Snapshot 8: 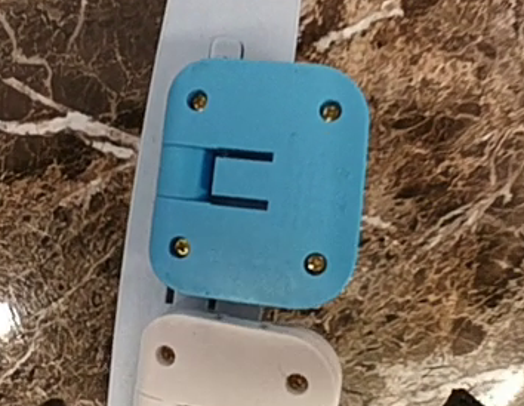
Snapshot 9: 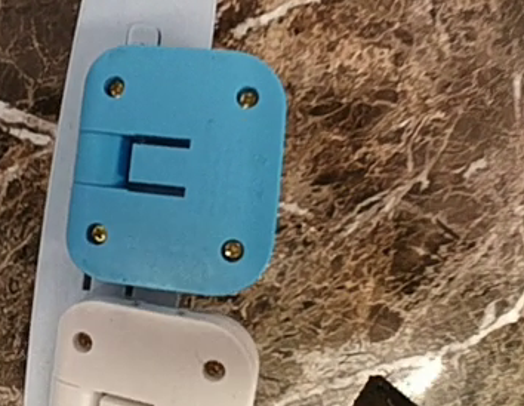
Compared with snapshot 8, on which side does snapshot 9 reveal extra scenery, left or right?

Right

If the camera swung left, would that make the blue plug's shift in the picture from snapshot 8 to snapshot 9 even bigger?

No

